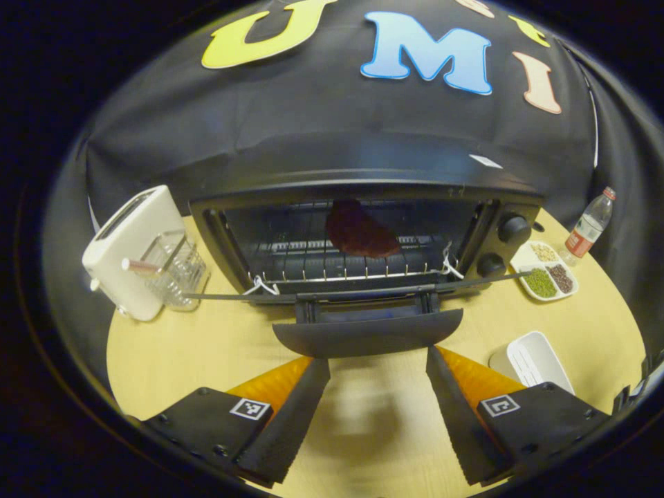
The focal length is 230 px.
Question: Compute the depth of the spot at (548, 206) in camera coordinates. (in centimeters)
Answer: 52.4 cm

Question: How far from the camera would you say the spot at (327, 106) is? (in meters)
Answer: 0.408 m

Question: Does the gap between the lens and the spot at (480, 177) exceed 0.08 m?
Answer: yes

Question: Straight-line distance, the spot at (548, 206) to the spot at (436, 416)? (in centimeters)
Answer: 90.2 cm

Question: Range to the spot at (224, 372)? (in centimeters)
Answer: 20.6 cm

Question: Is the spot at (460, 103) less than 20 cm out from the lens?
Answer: no

